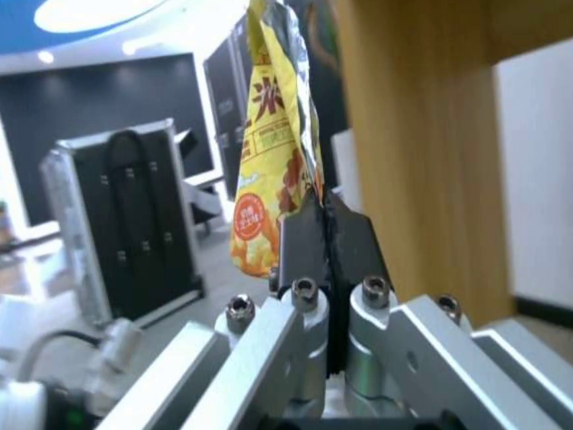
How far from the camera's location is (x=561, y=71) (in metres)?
0.739

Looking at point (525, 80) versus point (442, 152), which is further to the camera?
point (525, 80)

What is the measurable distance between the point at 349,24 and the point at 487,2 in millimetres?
355

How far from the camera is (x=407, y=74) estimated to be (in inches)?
18.91

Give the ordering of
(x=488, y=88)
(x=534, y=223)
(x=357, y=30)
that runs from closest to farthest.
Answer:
(x=357, y=30) < (x=488, y=88) < (x=534, y=223)

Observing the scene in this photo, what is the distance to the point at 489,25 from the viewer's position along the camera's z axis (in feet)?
1.947

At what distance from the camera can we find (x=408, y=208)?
497 millimetres

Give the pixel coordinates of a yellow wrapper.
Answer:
[273,163]

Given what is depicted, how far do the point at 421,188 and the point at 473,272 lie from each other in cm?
20.2

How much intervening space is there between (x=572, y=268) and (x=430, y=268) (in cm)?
58.3

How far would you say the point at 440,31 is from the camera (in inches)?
20.37

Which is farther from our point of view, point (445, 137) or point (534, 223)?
point (534, 223)

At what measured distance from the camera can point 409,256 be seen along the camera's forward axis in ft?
1.653

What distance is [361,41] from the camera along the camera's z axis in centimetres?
42.9

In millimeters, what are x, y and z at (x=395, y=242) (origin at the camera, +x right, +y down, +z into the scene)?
(168, 32, 486)

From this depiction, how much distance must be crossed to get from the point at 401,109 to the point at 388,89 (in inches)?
1.39

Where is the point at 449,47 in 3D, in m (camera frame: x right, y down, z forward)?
(0.278, -0.214, 0.532)

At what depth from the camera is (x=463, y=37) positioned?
55.4 centimetres
